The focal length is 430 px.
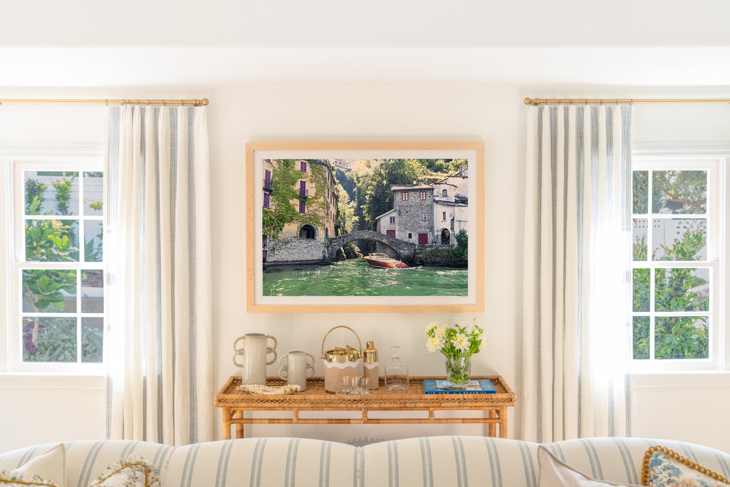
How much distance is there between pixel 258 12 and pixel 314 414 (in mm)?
2053

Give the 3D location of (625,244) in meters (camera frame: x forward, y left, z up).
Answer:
(2.42, -1.46, -0.01)

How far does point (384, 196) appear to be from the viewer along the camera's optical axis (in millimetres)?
2475

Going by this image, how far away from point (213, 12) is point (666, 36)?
1.95 metres

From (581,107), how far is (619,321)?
4.00 ft

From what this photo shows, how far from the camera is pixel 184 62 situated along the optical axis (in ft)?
6.80

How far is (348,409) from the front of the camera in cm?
209

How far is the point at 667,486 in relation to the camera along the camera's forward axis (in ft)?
3.86

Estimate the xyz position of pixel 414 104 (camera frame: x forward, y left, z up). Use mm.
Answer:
(2473, -286, 796)

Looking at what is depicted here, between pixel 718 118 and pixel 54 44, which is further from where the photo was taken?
pixel 718 118

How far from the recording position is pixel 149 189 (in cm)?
240

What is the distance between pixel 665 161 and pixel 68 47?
126 inches

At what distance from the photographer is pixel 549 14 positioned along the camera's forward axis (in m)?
1.85

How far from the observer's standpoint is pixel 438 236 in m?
2.47

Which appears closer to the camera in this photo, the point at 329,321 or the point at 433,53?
the point at 433,53

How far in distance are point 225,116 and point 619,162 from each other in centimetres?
224

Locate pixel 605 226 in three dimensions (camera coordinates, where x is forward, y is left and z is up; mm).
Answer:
(2406, -1344, 95)

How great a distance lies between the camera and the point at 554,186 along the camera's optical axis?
243 cm

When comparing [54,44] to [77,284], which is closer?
[54,44]

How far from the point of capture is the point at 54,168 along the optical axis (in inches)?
102

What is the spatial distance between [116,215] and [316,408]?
5.05 feet
